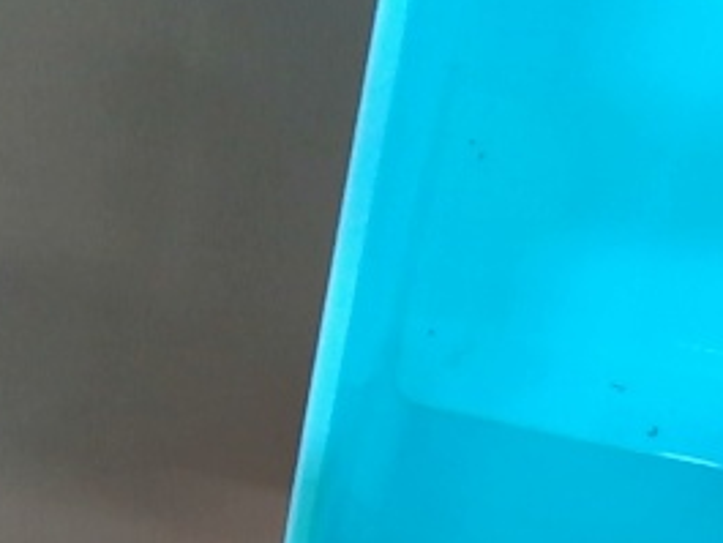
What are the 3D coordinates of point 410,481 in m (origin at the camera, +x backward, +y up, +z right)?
(-0.260, -0.052, 0.012)

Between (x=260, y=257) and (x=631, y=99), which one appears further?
(x=260, y=257)

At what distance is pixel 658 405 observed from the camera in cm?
27.8

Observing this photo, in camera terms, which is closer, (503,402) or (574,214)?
(574,214)

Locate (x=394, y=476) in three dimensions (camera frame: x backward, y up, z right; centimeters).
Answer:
(-25.9, -5.1, 0.8)

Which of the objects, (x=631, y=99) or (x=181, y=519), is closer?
(x=631, y=99)

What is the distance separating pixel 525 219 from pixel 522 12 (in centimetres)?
4.9

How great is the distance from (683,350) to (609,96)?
70 mm

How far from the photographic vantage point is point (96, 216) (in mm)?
273

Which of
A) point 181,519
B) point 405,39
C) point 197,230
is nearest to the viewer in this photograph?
point 405,39

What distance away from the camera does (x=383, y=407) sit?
0.836 feet

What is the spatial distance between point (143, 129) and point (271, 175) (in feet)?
0.102

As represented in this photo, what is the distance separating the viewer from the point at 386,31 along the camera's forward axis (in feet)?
0.457

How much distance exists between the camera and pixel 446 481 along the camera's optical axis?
0.863 feet

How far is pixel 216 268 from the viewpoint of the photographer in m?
0.274

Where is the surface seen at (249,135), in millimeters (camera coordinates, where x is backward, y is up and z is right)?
(-260, 31, -25)

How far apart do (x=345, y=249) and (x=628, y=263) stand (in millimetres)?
133

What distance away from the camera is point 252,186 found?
0.265m

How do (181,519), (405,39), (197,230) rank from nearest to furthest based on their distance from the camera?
(405,39), (197,230), (181,519)

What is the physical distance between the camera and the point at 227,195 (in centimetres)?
26.6

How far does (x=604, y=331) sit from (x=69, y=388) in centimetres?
14.4

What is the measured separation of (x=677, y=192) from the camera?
0.837ft

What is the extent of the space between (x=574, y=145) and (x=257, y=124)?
7.5 cm
